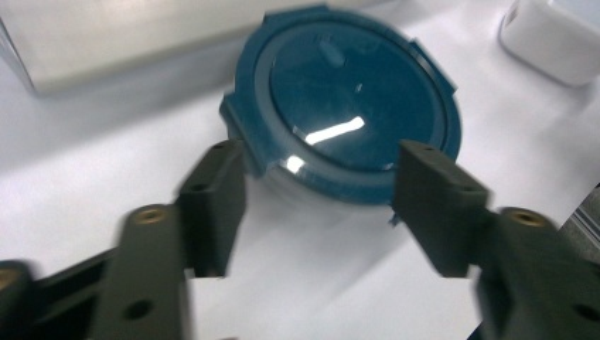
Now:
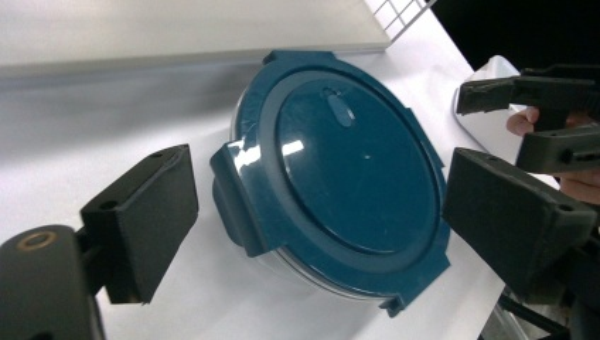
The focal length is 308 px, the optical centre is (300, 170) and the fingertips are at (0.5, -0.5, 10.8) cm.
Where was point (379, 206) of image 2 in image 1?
[373, 129]
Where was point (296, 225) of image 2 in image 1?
[286, 149]
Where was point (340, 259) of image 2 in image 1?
[330, 175]
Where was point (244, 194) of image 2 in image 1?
[242, 130]
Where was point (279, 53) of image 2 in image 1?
[272, 16]
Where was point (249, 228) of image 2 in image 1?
[250, 156]
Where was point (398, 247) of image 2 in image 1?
[393, 162]
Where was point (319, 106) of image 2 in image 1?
[310, 53]
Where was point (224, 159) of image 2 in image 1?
[226, 106]
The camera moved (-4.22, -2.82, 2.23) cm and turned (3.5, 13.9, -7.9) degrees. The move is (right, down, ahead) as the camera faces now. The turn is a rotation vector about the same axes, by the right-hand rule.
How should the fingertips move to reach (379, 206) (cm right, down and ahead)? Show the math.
Same point in image 1: (373, 129)
Lens distortion: small
With the camera's turn undone = (373, 129) rotated by (-3.5, -13.9, 7.9) degrees = (300, 154)
Shift in x = 300 − 379 = -79 px
Pixels from centre = 300 − 300 = 0 px
Depth = (focal length × move right − pixels from centre × move ahead) ÷ shift = (308 × (-4.22) − 0 × 2.23) ÷ (-79) = (-1299.76 − 0) ÷ (-79) = -1299.76 ÷ (-79) = 16.5 cm
Right of the camera = (x − centre x) × depth ÷ focal length = (379 − 300) × 16.5 ÷ 308 = 4.2 cm
Down from the camera = (y − centre y) × depth ÷ focal length = (206 − 170) × 16.5 ÷ 308 = 1.9 cm
From the fingertips = (right, down, depth) − fingertips = (4.2, 1.9, 16.5) − (0.5, -0.5, 10.8) = (3.7, 2.4, 5.7) cm
Between the fingers? no
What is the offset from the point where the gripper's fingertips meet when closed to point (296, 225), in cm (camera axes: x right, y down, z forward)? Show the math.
Same point in image 1: (286, 149)
Lens distortion: small
With the camera's turn undone = (286, 149) rotated by (-3.5, -13.9, 7.9) degrees = (211, 160)
Shift in x = 211 − 296 = -85 px
Pixels from centre = 211 − 300 = -89 px
Depth = (focal length × move right − pixels from centre × move ahead) ÷ shift = (308 × (-4.22) − (-89) × 2.23) ÷ (-85) = (-1299.76 − (-198.47)) ÷ (-85) = -1101.29 ÷ (-85) = 13.0 cm
Right of the camera = (x − centre x) × depth ÷ focal length = (296 − 300) × 13.0 ÷ 308 = -0.2 cm
Down from the camera = (y − centre y) × depth ÷ focal length = (225 − 170) × 13.0 ÷ 308 = 2.3 cm
From the fingertips = (right, down, depth) − fingertips = (-0.2, 2.3, 13.0) − (0.5, -0.5, 10.8) = (-0.7, 2.8, 2.2) cm
Between the fingers? no
